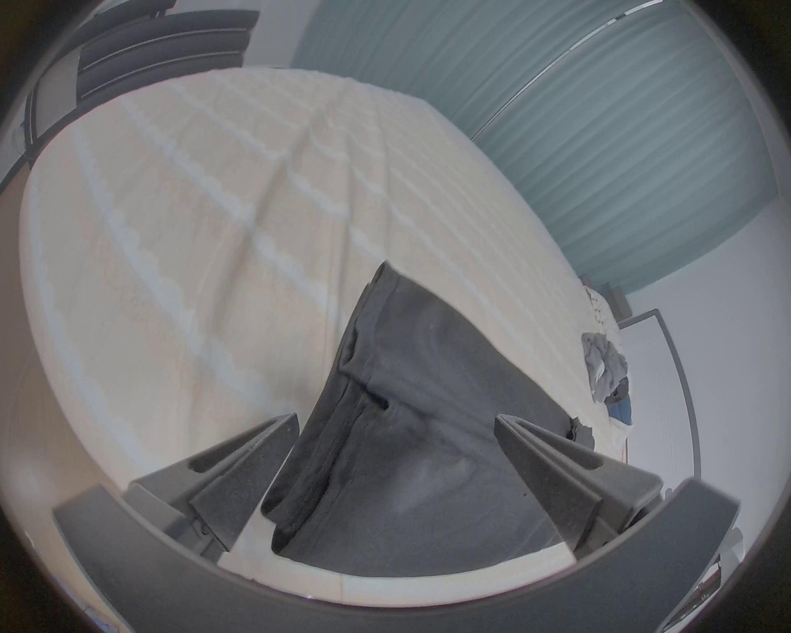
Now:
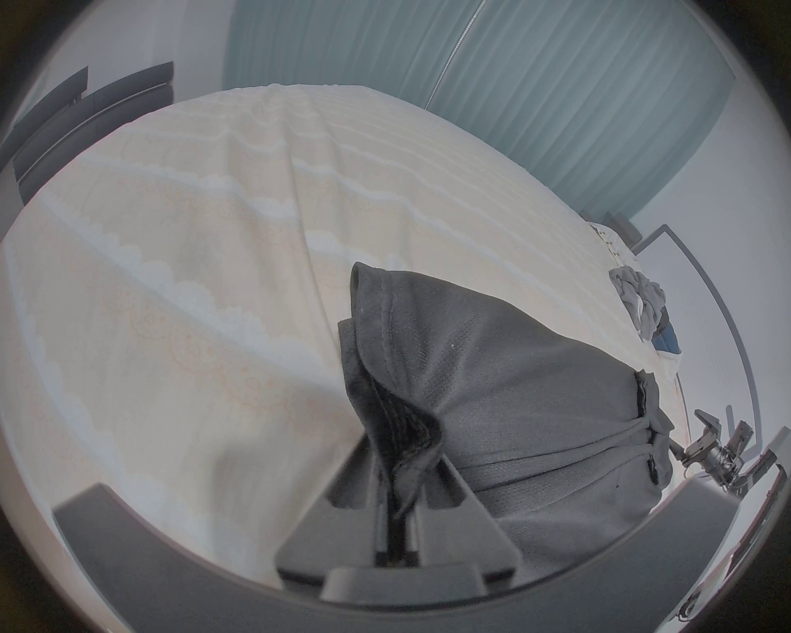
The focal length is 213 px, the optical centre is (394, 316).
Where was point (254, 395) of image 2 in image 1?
[304, 315]
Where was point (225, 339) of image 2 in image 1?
[293, 280]
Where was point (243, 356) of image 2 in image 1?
[302, 292]
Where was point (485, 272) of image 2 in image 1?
[460, 295]
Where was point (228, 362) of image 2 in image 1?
[293, 293]
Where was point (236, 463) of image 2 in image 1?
[282, 348]
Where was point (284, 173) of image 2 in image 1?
[346, 182]
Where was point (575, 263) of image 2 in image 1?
[547, 314]
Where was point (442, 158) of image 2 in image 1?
[465, 198]
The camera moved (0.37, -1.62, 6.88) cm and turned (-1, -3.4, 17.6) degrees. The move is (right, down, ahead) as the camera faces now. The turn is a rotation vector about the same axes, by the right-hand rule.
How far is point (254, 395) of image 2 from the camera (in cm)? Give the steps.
Match in image 1: (304, 315)
Lens distortion: too large to triangulate
Depth by eye: about 7.0 cm
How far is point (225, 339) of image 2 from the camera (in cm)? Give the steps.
Match in image 1: (293, 280)
Lens distortion: too large to triangulate
Depth by eye: about 7.4 cm
